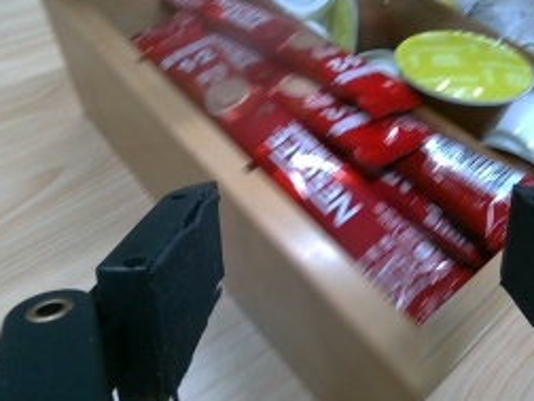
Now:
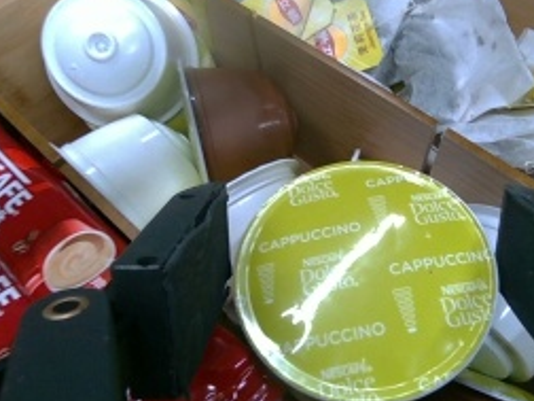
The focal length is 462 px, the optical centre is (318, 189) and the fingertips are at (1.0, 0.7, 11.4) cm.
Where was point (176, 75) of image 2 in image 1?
[336, 2]
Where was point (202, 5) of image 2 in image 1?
out of view
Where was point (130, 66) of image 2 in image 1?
out of view
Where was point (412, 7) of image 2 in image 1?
[480, 0]
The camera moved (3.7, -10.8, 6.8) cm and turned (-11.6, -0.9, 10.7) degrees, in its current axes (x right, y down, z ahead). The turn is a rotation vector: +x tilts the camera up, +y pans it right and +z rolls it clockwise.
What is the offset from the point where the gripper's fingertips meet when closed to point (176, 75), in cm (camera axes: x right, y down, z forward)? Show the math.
In image 1: (336, 2)
Lens distortion: small
With the camera's turn undone = (336, 2) rotated by (11.6, 0.9, -10.7) degrees = (297, -119)
Shift in y = -119 - 75 = -194 px
Pixels from centre = -119 - 189 = -308 px
Depth = (focal length * move down - pixels from centre * move ahead) / shift = (462 * (-10.8) - (-308) * 6.8) / (-194) = (-4989.6 - (-2094.4)) / (-194) = -2895.2 / (-194) = 14.9 cm
Right of the camera = (x - centre x) * depth / focal length = (176 - 318) * 14.9 / 462 = -4.6 cm
Down from the camera = (y - centre y) * depth / focal length = (75 - 189) * 14.9 / 462 = -3.7 cm
From the fingertips = (right, down, depth) - fingertips = (-4.6, -3.7, 14.9) - (1.0, 0.7, 11.4) = (-5.6, -4.4, 3.5) cm
Between the fingers? no
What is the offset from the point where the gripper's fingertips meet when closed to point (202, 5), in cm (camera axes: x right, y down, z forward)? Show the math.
In image 1: out of view, so can't triangulate
Estimated depth: about 15.6 cm
Right of the camera = (x - centre x) * depth / focal length = (202 - 318) * 15.6 / 462 = -3.9 cm
Down from the camera = (y - centre y) * depth / focal length = (5 - 189) * 15.6 / 462 = -6.2 cm
From the fingertips = (right, down, depth) - fingertips = (-3.9, -6.2, 15.6) - (1.0, 0.7, 11.4) = (-4.9, -6.9, 4.2) cm
Between the fingers? no
